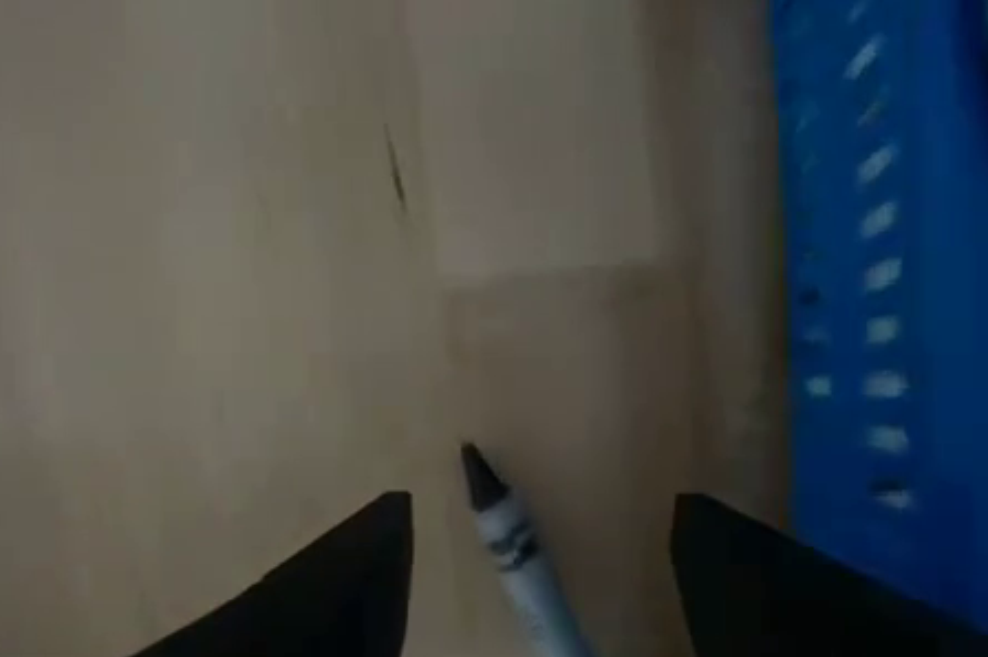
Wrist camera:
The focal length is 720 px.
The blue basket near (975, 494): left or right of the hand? right
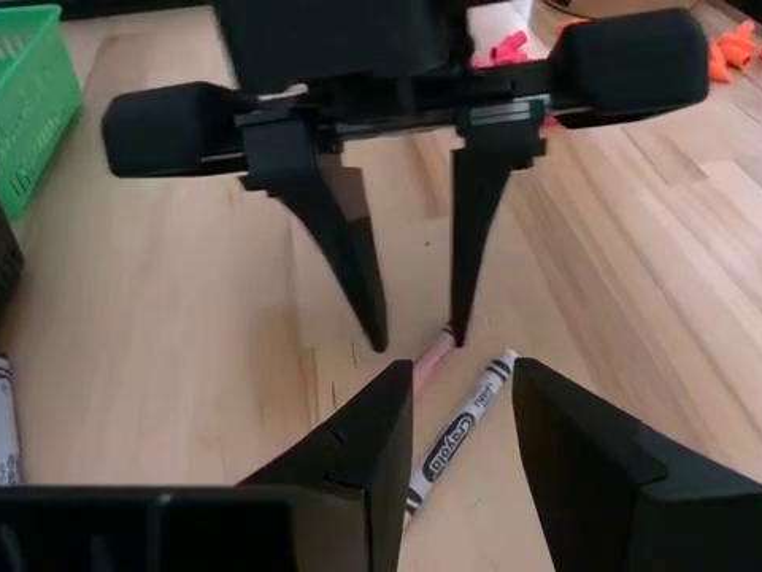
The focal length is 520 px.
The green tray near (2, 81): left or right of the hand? left
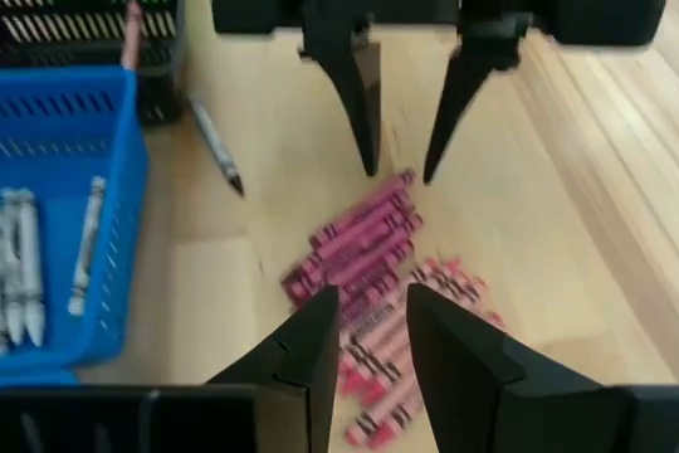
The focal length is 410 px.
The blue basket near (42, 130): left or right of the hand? left
